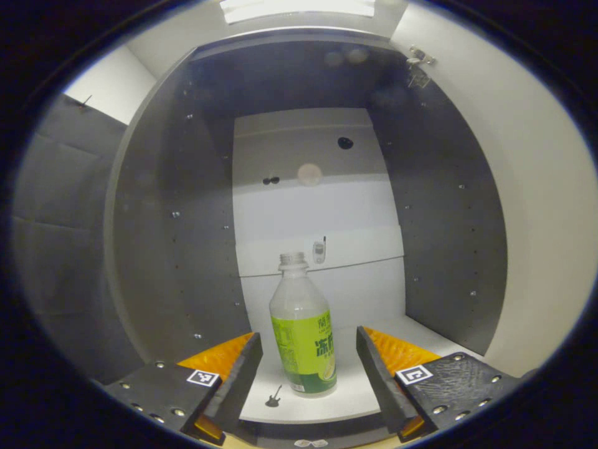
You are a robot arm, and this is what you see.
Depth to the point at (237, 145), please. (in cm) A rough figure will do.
45

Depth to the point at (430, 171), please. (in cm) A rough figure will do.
27

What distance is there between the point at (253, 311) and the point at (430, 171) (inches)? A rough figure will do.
18

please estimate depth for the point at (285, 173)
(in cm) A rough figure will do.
44

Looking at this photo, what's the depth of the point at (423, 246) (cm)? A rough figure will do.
33

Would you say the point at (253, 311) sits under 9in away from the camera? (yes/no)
no

